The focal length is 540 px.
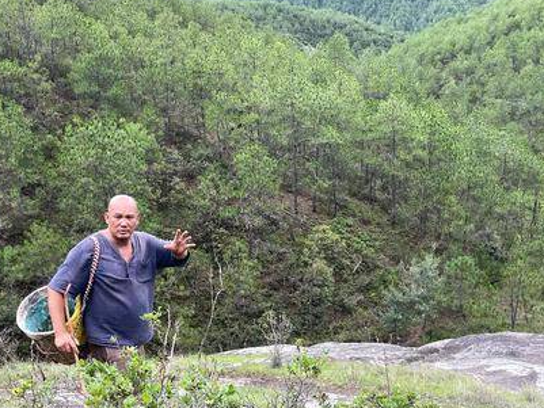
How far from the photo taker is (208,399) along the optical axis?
2271 mm

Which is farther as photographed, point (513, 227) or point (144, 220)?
point (513, 227)

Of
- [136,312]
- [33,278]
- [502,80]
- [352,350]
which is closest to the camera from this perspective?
[136,312]

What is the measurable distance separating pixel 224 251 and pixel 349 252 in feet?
26.0

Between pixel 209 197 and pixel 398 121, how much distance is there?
513 inches

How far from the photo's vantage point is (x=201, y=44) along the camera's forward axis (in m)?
41.0

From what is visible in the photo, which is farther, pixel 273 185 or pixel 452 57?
pixel 452 57

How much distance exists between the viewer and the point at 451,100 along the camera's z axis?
58.0m

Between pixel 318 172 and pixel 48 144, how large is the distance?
16833 mm

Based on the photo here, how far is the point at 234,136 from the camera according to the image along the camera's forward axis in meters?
32.6

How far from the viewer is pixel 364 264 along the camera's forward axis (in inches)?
1273

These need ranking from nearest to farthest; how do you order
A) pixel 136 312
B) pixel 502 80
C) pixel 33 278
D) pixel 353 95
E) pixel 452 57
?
pixel 136 312
pixel 33 278
pixel 353 95
pixel 502 80
pixel 452 57

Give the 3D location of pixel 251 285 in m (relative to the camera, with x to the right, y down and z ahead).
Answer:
(-1.03, 4.08, 26.82)

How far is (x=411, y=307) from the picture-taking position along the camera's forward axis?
27.2 meters

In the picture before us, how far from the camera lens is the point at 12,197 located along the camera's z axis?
949 inches

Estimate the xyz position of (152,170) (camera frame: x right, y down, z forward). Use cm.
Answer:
(-643, -180, 2900)

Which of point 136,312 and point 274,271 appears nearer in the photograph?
point 136,312

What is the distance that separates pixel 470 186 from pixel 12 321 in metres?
24.7

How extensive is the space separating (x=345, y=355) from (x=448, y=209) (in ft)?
70.5

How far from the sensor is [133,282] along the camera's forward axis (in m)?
3.74

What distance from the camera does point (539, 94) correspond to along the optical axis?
54261 mm

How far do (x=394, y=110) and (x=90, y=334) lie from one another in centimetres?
3168

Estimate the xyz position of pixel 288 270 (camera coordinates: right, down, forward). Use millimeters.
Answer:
(888, 3705, 29890)
